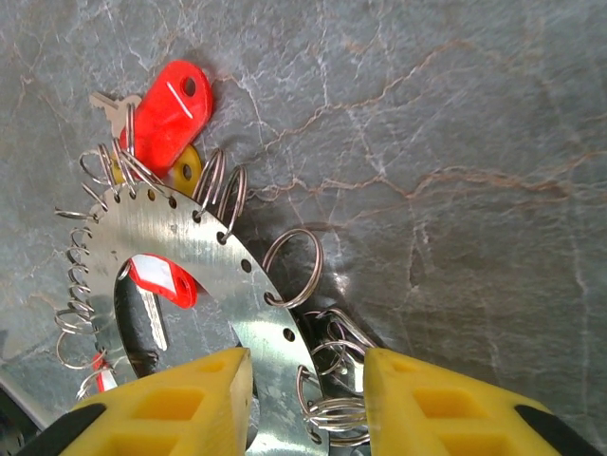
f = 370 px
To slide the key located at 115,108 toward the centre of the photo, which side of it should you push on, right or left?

left

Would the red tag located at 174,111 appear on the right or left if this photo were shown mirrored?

right

